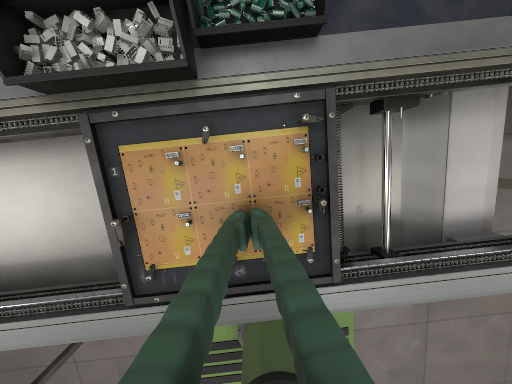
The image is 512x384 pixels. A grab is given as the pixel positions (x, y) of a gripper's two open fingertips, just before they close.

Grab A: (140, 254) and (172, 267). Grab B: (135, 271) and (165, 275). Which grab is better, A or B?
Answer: B

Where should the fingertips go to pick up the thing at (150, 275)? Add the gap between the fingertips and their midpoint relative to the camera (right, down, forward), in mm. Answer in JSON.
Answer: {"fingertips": [[139, 267], [164, 276]], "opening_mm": 35, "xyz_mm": [-143, 110, 251]}

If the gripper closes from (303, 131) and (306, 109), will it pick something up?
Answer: Yes

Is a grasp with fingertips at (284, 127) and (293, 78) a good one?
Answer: No

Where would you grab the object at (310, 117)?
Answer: [[306, 134], [311, 107]]

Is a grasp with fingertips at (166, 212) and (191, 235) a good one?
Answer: No

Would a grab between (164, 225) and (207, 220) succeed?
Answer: Yes

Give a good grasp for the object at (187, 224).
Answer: [[172, 207], [197, 229]]

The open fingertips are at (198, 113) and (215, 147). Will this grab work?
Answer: No

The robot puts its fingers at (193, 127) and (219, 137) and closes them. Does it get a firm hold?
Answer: Yes

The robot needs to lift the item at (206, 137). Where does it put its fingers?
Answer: [[188, 144], [225, 127]]

